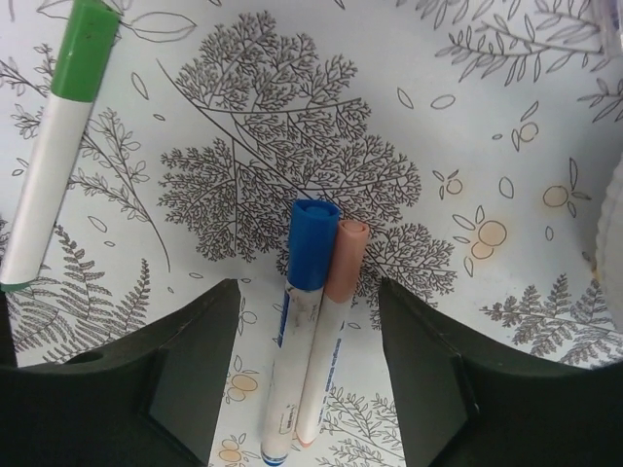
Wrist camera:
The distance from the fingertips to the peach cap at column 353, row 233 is 3 cm.
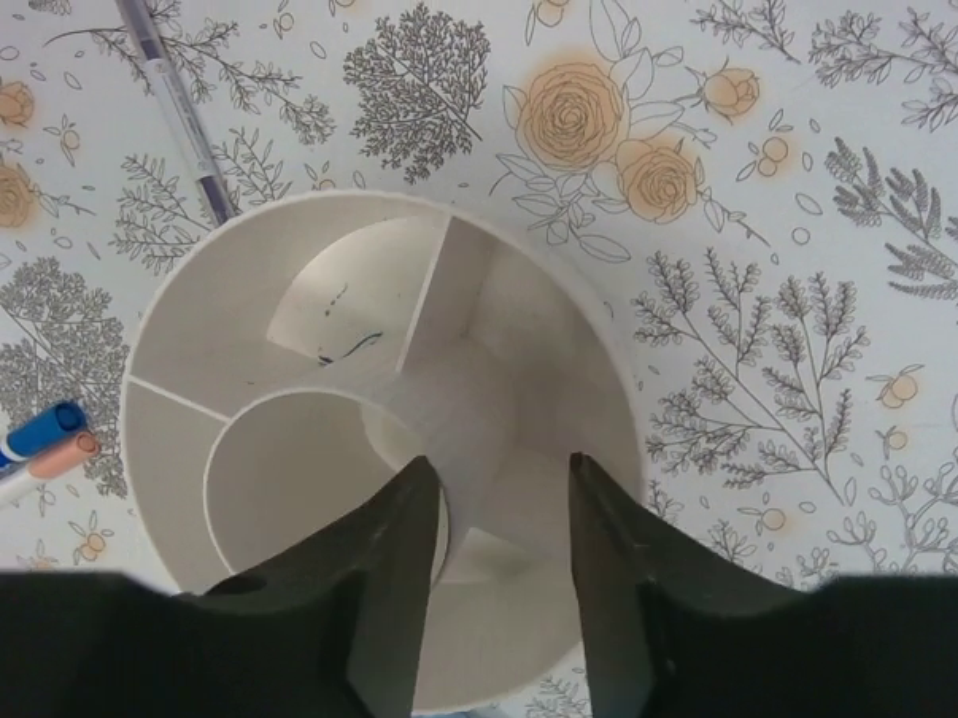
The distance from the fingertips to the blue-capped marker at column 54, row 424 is 24 cm.
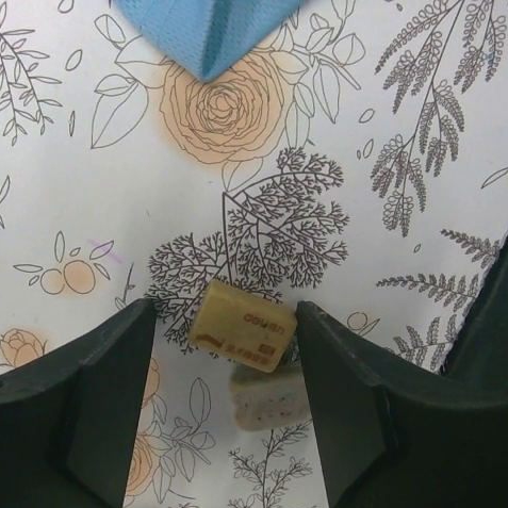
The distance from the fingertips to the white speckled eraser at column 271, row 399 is 4 cm.
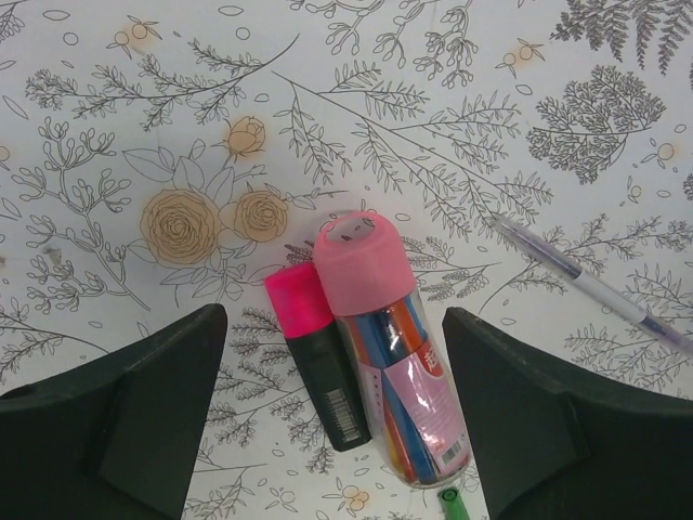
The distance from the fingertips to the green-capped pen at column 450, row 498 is 17 cm.
